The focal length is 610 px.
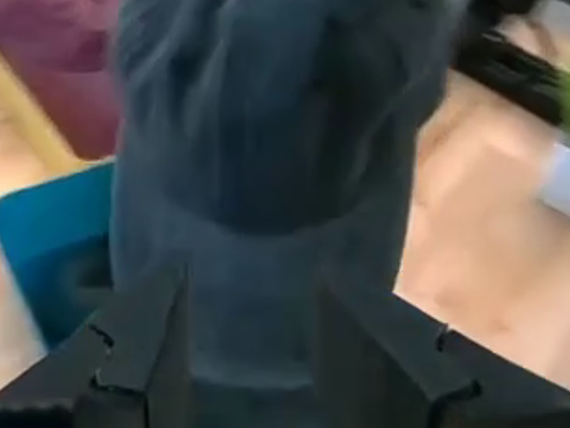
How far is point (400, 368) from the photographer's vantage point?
2.80 inches

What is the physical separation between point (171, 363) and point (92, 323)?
0.01 metres

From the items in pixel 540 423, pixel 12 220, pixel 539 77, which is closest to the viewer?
pixel 540 423

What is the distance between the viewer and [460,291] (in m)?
0.50

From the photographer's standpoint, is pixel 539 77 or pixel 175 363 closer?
pixel 175 363

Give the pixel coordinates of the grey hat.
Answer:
[270, 109]

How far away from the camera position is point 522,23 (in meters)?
0.73

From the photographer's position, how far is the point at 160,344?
0.231 ft

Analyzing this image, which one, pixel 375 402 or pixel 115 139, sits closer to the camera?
pixel 375 402

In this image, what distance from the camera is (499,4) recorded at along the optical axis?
638mm

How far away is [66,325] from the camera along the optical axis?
0.39m

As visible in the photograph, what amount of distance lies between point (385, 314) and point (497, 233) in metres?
0.49

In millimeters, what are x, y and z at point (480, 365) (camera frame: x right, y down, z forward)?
(21, 16, 71)

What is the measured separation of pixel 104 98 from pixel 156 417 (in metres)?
0.41

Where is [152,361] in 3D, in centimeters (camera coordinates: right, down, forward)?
(-1.5, 1.6, 6.6)

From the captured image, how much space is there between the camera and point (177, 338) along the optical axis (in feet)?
0.27

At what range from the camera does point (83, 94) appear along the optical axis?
44.4 cm

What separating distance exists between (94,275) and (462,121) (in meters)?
0.40
